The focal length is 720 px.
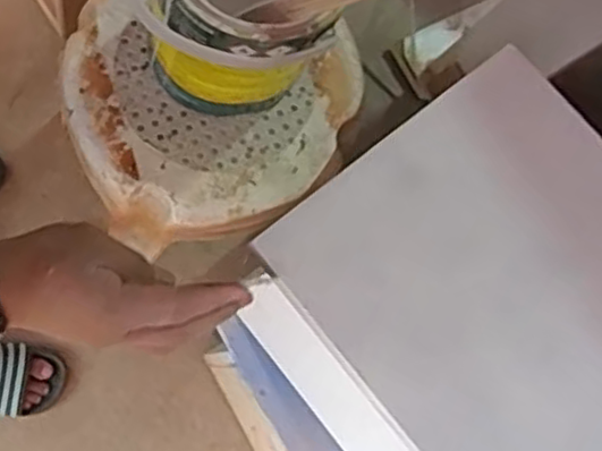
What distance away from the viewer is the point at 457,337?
1.507 ft

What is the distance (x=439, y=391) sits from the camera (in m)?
0.453

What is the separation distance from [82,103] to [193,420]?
584 millimetres

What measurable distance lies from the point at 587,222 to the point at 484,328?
89 mm

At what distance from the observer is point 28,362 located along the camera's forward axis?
107.2cm

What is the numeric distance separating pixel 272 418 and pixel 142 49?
438 millimetres

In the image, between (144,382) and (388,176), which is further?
(144,382)

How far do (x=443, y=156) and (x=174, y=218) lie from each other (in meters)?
0.333

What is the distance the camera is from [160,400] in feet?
3.640

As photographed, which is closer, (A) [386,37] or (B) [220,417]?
(B) [220,417]

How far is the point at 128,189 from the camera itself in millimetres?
725

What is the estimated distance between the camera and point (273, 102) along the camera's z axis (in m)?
0.756

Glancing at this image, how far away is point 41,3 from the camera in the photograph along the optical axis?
1.141 meters

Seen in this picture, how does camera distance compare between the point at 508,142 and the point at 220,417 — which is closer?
the point at 508,142

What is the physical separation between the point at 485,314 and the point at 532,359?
0.034m

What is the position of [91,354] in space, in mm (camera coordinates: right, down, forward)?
(-326, 201, 1098)

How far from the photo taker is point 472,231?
1.532 feet

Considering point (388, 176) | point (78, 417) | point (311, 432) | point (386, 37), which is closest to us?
point (388, 176)

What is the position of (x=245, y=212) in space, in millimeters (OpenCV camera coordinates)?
(-60, -14, 743)

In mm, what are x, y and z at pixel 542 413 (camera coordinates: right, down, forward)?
(127, 103, 461)

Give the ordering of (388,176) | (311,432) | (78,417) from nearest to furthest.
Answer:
(388,176) → (311,432) → (78,417)

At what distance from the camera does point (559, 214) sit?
18.92 inches

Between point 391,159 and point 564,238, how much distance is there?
10.6 cm
